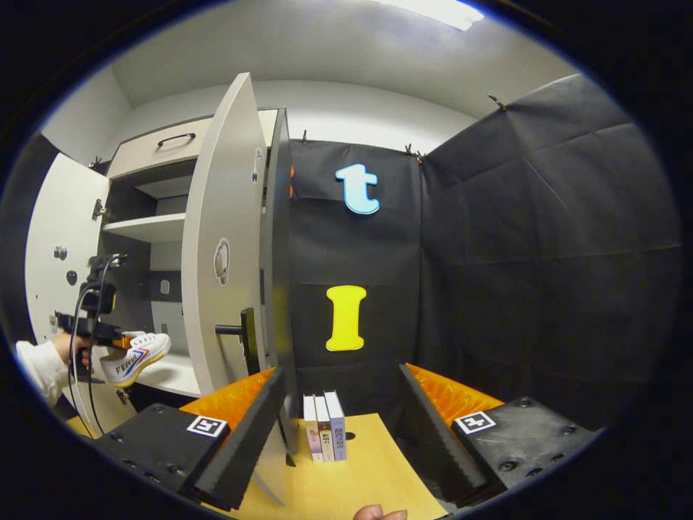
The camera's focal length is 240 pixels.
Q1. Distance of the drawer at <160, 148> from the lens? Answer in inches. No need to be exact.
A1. Depth: 15in.

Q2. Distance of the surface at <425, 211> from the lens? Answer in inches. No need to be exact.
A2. Depth: 42in.

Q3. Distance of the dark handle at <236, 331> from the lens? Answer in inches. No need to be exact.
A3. Depth: 7in.

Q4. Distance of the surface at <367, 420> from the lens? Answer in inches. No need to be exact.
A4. Depth: 27in.

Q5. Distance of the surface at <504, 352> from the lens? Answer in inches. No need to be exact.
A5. Depth: 22in.

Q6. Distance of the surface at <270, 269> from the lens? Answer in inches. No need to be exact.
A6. Depth: 16in.

